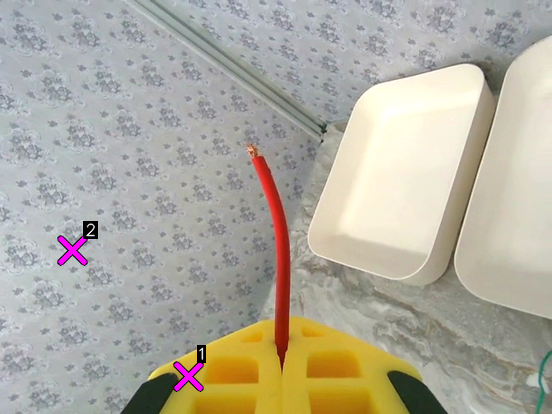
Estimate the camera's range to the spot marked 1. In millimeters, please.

Around 63 mm

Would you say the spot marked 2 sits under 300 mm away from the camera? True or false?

False

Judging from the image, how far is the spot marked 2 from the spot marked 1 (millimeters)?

Around 660 mm

